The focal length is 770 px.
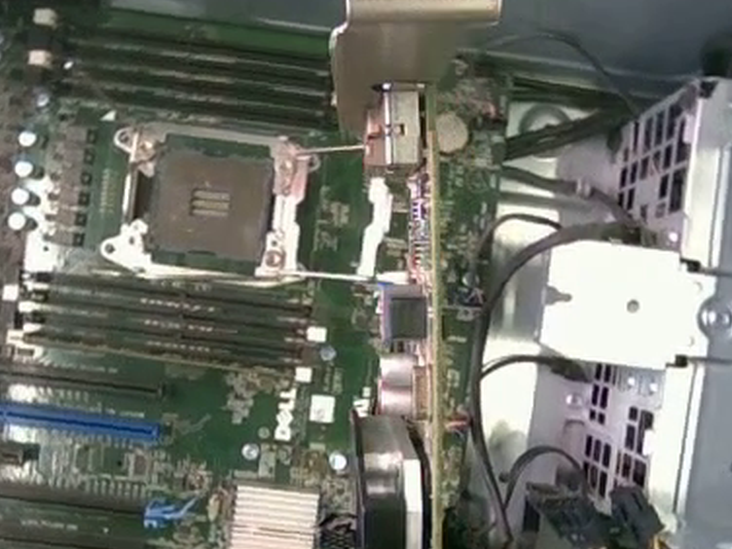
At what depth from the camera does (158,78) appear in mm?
388

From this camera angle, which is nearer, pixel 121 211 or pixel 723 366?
pixel 723 366

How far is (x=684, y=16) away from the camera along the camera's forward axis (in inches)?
12.34

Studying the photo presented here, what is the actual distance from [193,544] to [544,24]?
299 millimetres

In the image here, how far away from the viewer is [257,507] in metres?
0.374

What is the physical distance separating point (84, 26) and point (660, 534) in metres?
0.353

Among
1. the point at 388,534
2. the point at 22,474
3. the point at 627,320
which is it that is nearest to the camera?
the point at 388,534

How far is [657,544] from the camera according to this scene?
0.977 feet

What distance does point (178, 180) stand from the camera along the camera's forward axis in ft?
1.266

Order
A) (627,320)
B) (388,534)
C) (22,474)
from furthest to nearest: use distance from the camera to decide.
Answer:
(22,474)
(627,320)
(388,534)

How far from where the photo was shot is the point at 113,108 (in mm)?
387

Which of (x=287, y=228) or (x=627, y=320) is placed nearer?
(x=627, y=320)

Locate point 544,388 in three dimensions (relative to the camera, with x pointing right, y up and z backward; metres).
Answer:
(0.094, -0.061, -0.404)

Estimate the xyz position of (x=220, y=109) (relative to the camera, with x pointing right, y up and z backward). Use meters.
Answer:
(-0.073, 0.082, -0.389)

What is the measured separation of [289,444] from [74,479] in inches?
4.31

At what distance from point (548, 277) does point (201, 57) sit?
8.10 inches

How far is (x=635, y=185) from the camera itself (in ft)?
1.246

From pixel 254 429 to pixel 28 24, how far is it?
0.232 m

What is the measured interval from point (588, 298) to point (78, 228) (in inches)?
9.73

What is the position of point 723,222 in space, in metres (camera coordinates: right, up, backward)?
(0.146, 0.021, -0.316)

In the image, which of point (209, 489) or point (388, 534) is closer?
point (388, 534)

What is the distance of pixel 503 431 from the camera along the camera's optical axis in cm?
40.0

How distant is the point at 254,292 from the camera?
0.383 m
